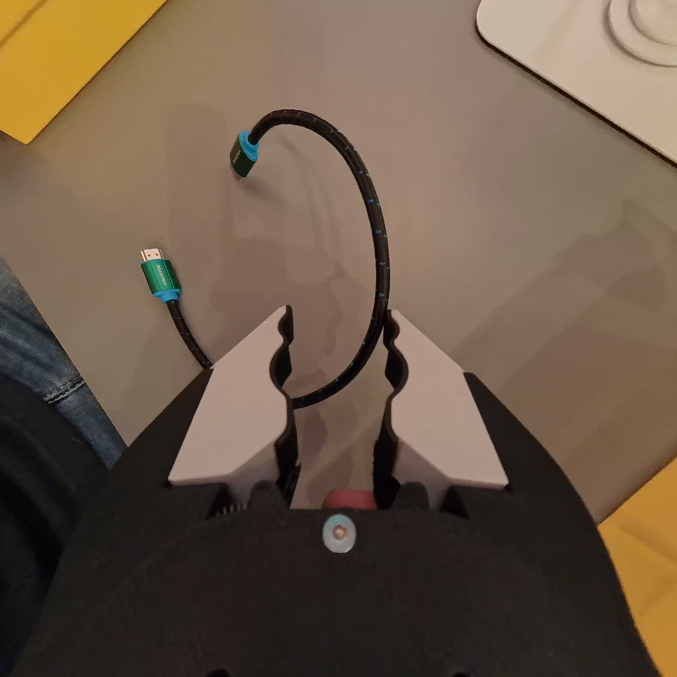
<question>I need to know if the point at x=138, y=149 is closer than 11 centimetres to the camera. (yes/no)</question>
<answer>No</answer>
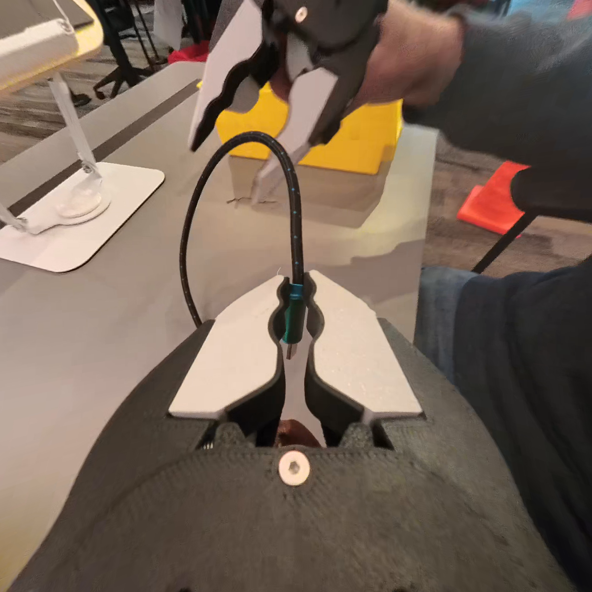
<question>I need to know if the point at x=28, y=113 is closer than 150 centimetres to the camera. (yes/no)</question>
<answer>No</answer>
